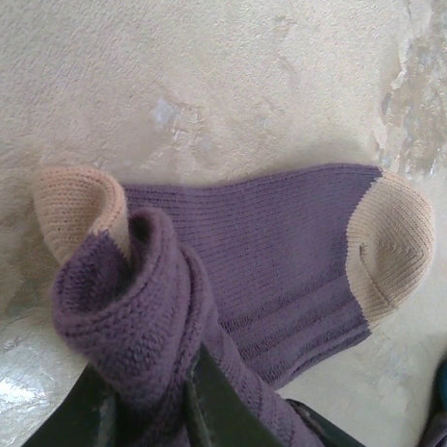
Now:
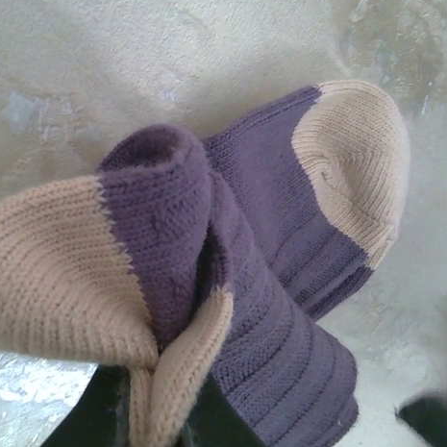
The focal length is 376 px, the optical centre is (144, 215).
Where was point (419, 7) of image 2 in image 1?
[438, 86]
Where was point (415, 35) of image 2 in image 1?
[433, 108]
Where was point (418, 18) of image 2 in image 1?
[436, 95]
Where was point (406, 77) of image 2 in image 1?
[423, 140]
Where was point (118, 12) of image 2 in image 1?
[241, 50]
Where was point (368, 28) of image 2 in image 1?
[402, 96]
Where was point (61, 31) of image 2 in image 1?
[201, 56]
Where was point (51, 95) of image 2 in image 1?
[185, 105]
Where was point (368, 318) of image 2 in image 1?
[371, 344]
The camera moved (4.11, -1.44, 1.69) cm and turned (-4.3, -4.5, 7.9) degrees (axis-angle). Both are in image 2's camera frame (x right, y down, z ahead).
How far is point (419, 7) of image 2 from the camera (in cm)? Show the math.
Same point in image 1: (438, 86)
Lens distortion: too large to triangulate
Estimated depth: about 17.1 cm
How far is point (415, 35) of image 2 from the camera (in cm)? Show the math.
Same point in image 1: (433, 108)
Lens distortion: too large to triangulate
Estimated depth: about 17.3 cm
